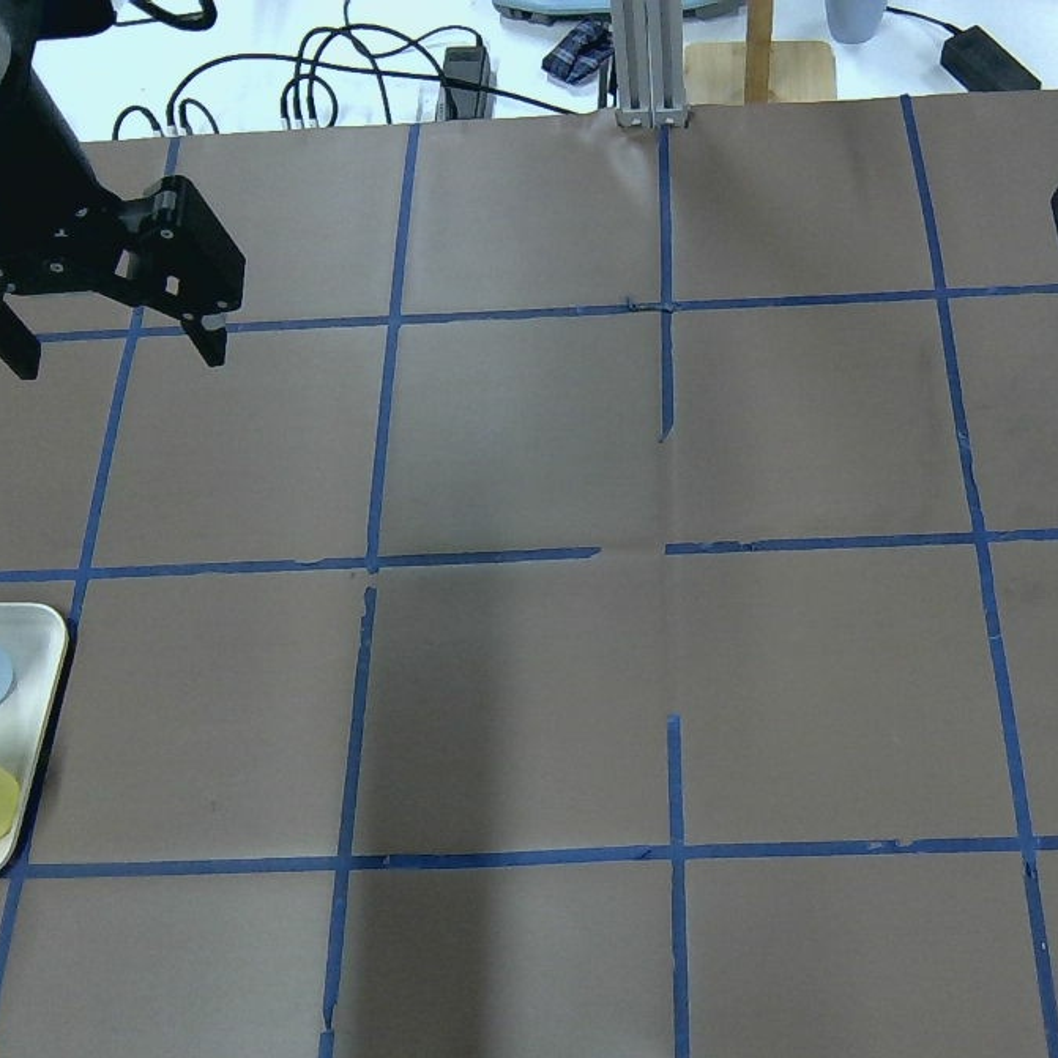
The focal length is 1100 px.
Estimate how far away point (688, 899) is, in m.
0.772
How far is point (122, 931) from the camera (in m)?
0.782
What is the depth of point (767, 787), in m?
0.800
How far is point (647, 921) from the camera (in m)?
0.768
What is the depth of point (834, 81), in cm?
117.4
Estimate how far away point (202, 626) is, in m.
0.878
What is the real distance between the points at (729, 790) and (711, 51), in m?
0.831
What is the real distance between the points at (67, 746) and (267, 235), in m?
0.501
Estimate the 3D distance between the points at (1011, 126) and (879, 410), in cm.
34.7
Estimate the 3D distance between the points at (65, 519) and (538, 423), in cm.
40.5
